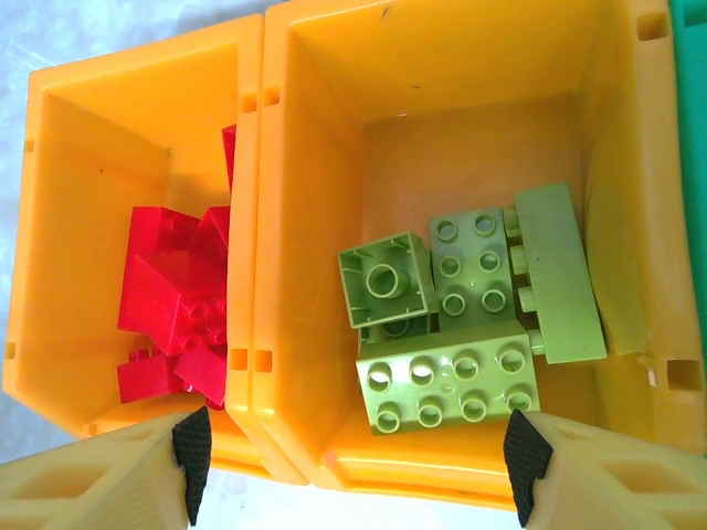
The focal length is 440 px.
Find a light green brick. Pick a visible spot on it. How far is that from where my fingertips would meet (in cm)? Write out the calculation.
Where the fingertips would meet: pixel (356, 433), depth: about 9.3 cm
Light green brick: pixel (387, 276), depth: about 17.5 cm
Ahead = object depth - fingertip depth = 17.5 - 9.3 = 8.2 cm
Right of the fingertips: about 1.3 cm
Down from the fingertips: about -3.3 cm
Distance = sqrt(ahead^2 + right^2 + down^2) = sqrt(8.2^2 + 1.3^2 + (-3.3)^2) = 8.9 cm
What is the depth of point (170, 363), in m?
0.208
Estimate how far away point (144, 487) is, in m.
0.068
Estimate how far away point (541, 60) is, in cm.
16.5
